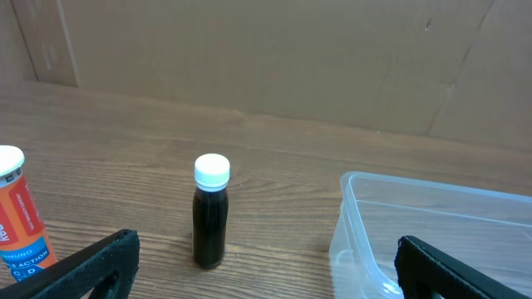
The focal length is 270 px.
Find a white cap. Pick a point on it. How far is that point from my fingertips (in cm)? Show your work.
Where the fingertips would meet: pixel (265, 245), depth: about 9.5 cm
White cap: pixel (211, 166), depth: about 22.6 cm
Ahead = object depth - fingertip depth = 22.6 - 9.5 = 13.1 cm
Right of the fingertips: about -4.6 cm
Down from the fingertips: about -2.0 cm
Distance = sqrt(ahead^2 + right^2 + down^2) = sqrt(13.1^2 + (-4.6)^2 + (-2.0)^2) = 14.0 cm
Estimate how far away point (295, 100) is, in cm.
59.9
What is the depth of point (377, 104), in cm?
59.7
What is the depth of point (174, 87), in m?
0.59
